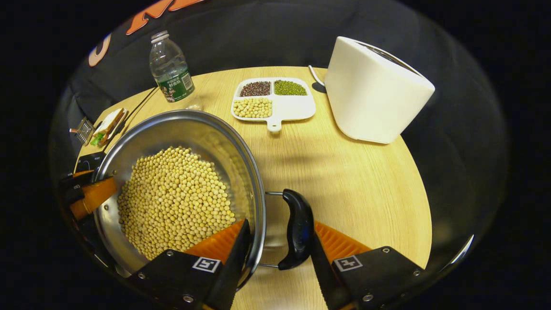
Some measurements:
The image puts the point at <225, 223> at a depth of 176 millimeters.
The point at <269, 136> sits 280 millimeters from the camera.
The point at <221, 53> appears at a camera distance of 440 millimeters.
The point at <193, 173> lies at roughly 215 millimeters from the camera.
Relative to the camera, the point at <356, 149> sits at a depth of 268 millimeters.
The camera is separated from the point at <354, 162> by 250 millimeters.
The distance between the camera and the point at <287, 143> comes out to 270 millimeters.
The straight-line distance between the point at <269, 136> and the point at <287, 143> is 35 millimeters.
